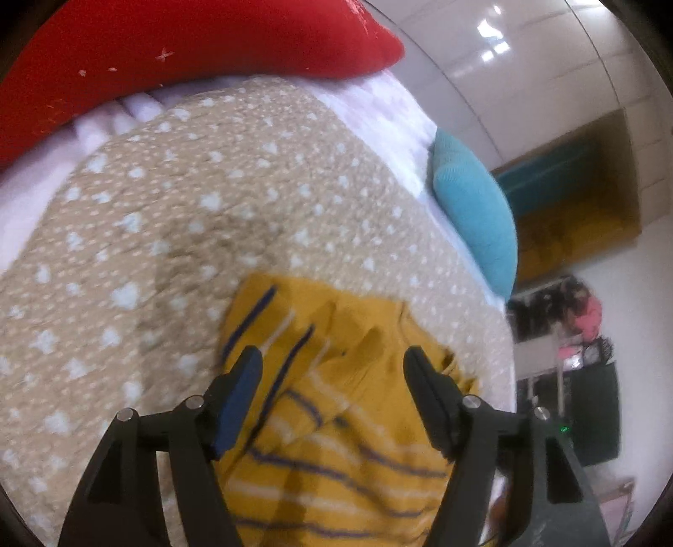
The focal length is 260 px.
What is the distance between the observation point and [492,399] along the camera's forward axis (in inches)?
17.52

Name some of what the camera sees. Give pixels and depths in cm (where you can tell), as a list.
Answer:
- mustard-yellow striped knit sweater (337, 442)
- beige heart-dotted quilted bedspread (168, 236): 14.7 cm

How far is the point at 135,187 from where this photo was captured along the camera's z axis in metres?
0.130

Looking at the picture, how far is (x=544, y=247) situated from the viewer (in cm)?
204.1

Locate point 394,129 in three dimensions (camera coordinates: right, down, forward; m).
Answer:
(0.150, -0.375, 0.545)

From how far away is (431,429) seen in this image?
0.075 meters

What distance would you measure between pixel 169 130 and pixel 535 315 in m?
2.506

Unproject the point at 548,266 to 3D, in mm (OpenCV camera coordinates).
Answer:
(2132, -146, 1905)

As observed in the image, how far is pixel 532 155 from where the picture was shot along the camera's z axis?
4.492 ft

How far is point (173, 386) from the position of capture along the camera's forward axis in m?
0.127

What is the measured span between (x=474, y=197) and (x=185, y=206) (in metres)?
0.567

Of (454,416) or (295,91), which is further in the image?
(295,91)

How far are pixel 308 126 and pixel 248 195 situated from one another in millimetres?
143

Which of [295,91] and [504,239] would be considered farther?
[504,239]

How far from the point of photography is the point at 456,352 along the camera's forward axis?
36.6 centimetres

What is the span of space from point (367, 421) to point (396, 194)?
297 mm

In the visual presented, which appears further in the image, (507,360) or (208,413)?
(507,360)

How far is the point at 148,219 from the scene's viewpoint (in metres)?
0.137
